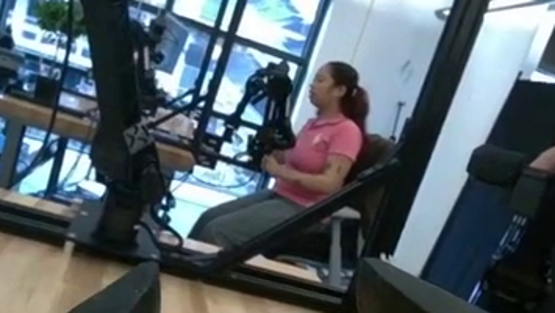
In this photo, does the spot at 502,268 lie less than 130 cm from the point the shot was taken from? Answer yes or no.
yes
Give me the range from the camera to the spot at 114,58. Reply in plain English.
In camera coordinates, the spot at 114,58 has a depth of 55 cm.
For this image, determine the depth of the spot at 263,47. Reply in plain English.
The picture puts the spot at 263,47 at a depth of 432 cm.
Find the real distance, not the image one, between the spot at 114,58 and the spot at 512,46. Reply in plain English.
The straight-line distance between the spot at 114,58 and the spot at 512,46 is 383 cm.
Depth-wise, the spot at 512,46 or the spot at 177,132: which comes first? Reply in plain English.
The nearer to the camera, of the spot at 512,46 and the spot at 177,132, is the spot at 177,132.
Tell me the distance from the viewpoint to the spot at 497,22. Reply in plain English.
The camera depth at the spot at 497,22 is 390 cm.
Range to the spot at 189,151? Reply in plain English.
The distance from the camera to the spot at 189,151 is 200 cm.
